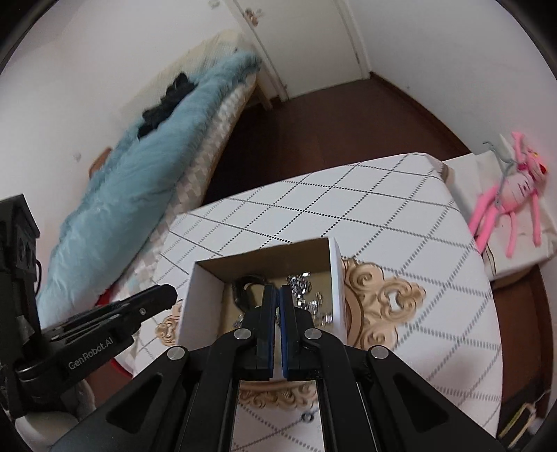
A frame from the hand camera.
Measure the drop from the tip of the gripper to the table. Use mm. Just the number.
124

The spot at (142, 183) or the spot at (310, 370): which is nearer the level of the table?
spot at (142, 183)

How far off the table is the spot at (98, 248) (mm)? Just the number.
121

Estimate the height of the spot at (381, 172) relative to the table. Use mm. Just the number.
0

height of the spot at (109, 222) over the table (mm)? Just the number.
126

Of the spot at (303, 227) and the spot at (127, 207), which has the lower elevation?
spot at (303, 227)

